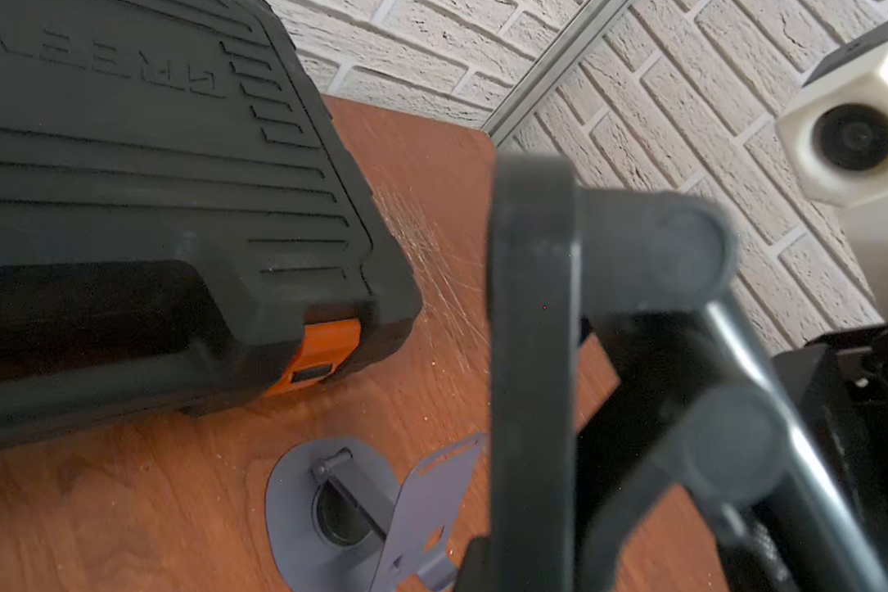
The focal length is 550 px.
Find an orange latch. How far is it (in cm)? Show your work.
Pixel: (332, 341)
Edge pixels: (275, 393), (349, 319)
Apparent size = √((349 − 275)² + (393 − 319)²) = 105 px
True size ≈ 5.1 cm
Distance = focal length × true size ÷ apparent size = 550 × 5.1 ÷ 105 = 26.7 cm
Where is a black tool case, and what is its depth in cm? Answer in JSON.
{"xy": [65, 214], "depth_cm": 21.0}
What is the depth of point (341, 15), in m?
0.525
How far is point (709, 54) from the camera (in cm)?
66.6
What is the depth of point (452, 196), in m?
0.586
